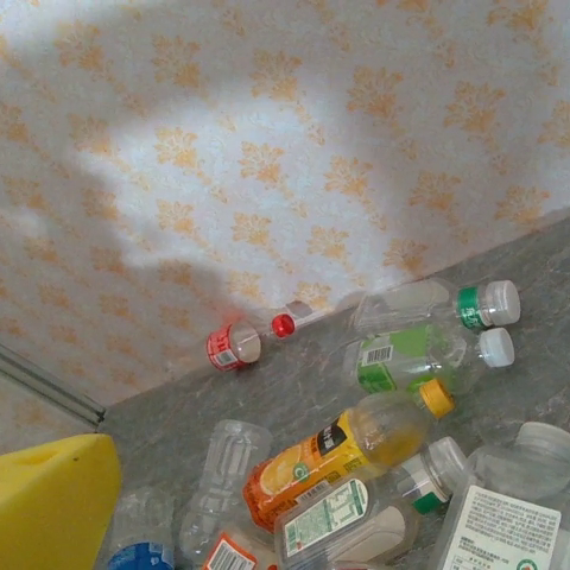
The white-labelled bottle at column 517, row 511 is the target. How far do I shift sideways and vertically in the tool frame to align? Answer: 10.2 cm to the right / 17.7 cm down
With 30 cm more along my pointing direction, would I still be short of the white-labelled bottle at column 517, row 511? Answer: no
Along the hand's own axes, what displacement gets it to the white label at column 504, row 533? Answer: 9.3 cm to the right / 18.6 cm down / 11.5 cm forward
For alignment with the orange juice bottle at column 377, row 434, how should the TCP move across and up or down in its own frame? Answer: 2.3 cm to the right / 21.2 cm down
